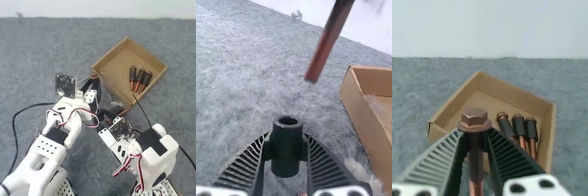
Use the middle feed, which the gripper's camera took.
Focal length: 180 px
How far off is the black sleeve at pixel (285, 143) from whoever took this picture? 11.1 cm
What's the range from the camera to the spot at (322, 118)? 19.8 cm
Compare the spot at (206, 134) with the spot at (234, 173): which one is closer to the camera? The spot at (234, 173)
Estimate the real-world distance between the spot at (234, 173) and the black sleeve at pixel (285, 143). 3.5 cm
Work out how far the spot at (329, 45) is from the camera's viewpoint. 10.2 cm
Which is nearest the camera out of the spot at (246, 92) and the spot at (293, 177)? The spot at (293, 177)
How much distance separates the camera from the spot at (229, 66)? 25.2 cm
